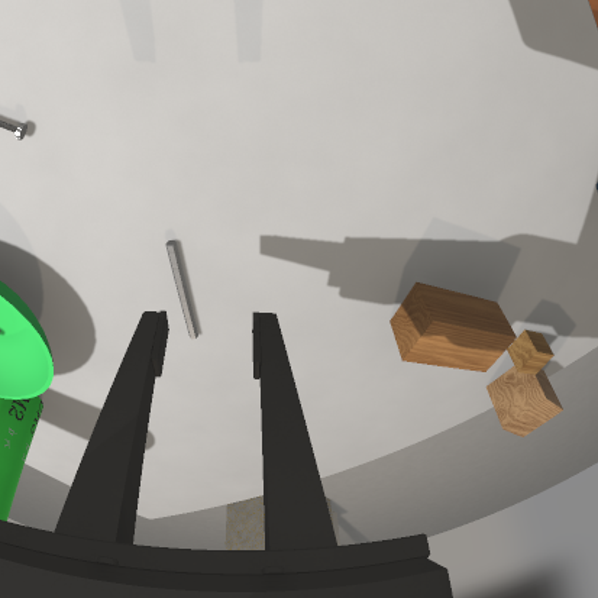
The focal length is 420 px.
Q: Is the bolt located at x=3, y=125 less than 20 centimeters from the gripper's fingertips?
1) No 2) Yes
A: 2
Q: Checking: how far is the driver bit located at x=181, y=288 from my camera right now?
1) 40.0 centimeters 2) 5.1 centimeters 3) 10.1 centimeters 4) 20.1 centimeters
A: 4
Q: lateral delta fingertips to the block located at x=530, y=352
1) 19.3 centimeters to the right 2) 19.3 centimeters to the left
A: 1
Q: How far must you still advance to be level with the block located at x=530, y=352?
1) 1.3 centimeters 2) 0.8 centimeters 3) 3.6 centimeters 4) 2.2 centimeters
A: 3
